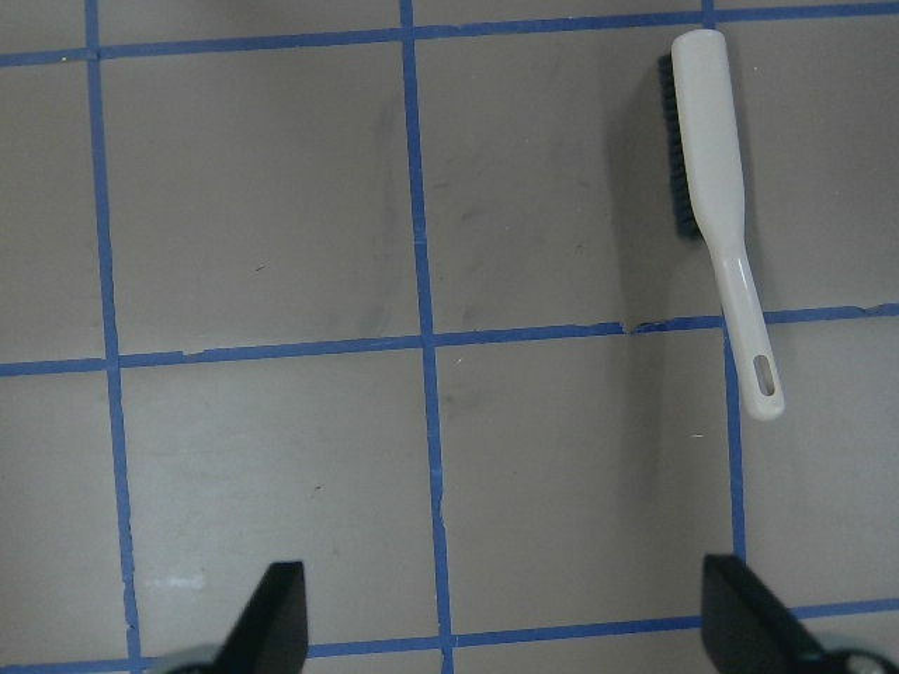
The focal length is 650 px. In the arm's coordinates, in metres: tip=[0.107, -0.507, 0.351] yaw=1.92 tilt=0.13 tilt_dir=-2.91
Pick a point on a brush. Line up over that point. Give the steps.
Brush: pixel (697, 97)
Where the gripper would land: (463, 428)
Offset right in the image ≈ 0.167 m
Offset up in the image ≈ 0.237 m
Image right, in the arm's axes = (cos(yaw), sin(yaw)) = (cos(1.92), sin(1.92)) = (-0.342, 0.940)
Image up, in the arm's axes = (-sin(yaw), cos(yaw)) = (-0.940, -0.342)
Move = offset right × image right + offset up × image up = 0.167 × (-0.342, 0.940) + 0.237 × (-0.940, -0.342) = (-0.280, 0.076) m
Goal = tip + move = (0.107, -0.507) + (-0.280, 0.076) = (-0.173, -0.431) m
Length of the move = √((-0.280)² + 0.076²) = 0.290 m
Lined up before moving (within 0.02 m)? 0.290 ≥ 0.02, so no
